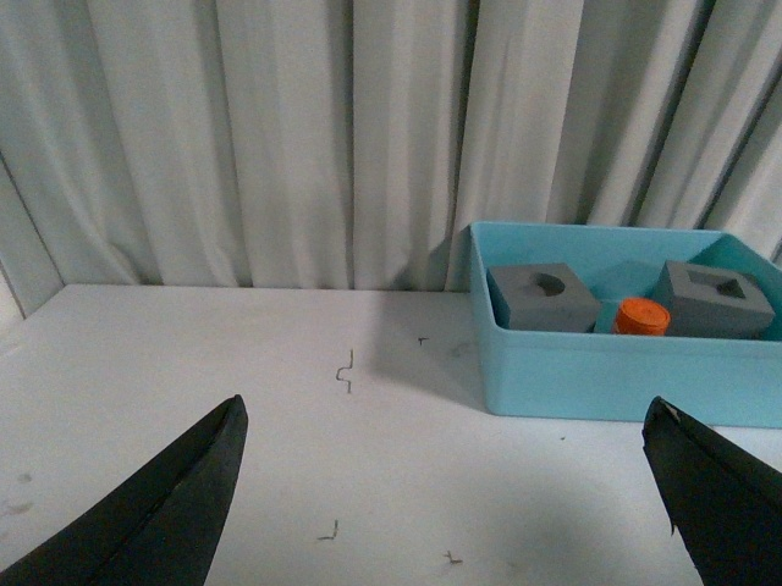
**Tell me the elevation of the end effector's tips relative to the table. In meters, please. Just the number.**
0.268

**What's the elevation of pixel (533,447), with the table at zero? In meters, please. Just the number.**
0.000

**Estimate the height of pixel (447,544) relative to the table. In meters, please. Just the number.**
0.000

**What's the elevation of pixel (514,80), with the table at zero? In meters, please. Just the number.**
0.266

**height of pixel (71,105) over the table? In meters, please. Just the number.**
0.236

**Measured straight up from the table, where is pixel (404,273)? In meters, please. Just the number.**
0.027

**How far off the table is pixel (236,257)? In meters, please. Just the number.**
0.047

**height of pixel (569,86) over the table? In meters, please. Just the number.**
0.259

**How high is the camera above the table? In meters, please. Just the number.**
0.340

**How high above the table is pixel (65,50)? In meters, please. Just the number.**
0.289

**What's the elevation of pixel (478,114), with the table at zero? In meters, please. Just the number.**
0.233

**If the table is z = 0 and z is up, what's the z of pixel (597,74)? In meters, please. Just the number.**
0.270

